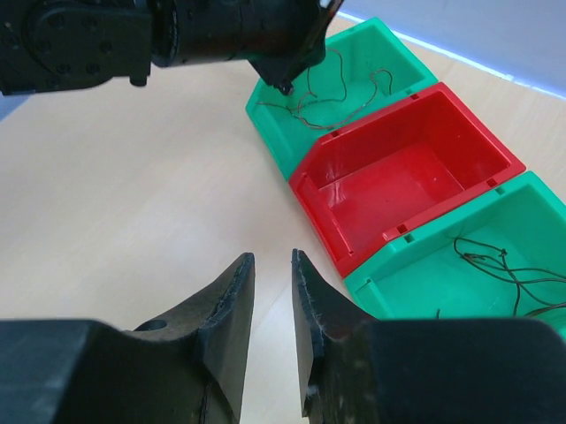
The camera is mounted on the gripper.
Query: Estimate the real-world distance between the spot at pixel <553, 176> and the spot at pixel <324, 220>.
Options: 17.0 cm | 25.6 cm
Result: 25.6 cm
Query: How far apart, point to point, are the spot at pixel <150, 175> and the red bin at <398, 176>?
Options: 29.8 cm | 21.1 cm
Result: 29.8 cm
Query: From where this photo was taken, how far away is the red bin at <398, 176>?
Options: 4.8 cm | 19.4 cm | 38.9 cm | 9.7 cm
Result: 38.9 cm
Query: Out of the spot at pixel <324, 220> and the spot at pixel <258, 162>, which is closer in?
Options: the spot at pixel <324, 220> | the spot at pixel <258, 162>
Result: the spot at pixel <324, 220>
